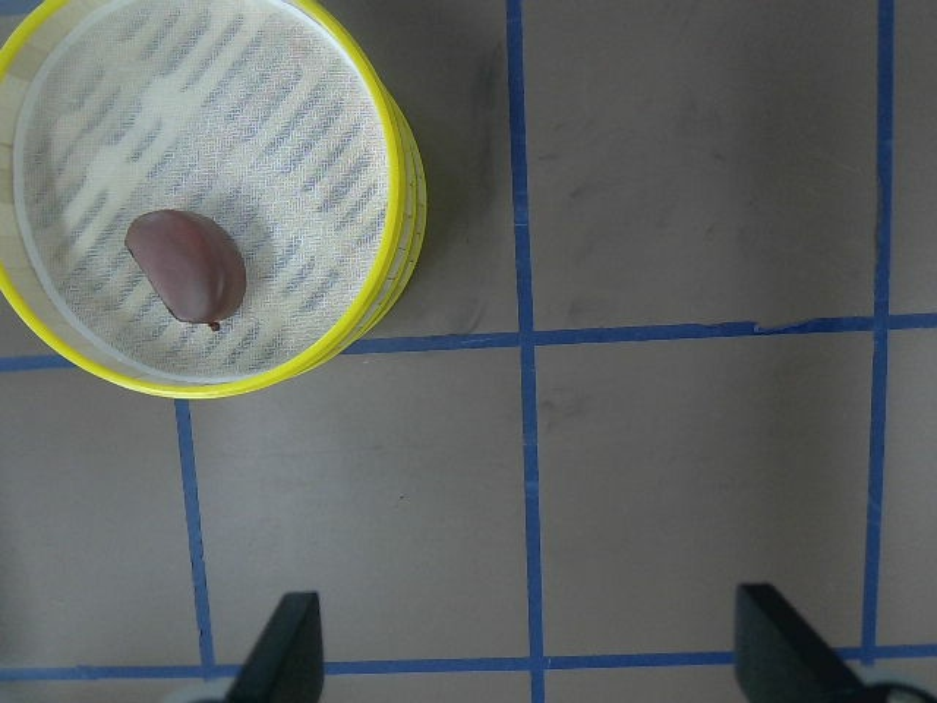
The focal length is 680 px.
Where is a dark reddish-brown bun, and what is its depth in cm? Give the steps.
Position in the image: (186, 265)
Endpoints: (158, 211), (228, 317)
Apparent span = sqrt((228 - 158)^2 + (317 - 211)^2) = 127 px
Actual span: about 6.5 cm
Depth = focal length * actual span / apparent span = 680 * 6.5 / 127 = 34.8 cm
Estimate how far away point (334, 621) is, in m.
0.494
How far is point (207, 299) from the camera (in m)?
0.354
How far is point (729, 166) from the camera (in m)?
0.442
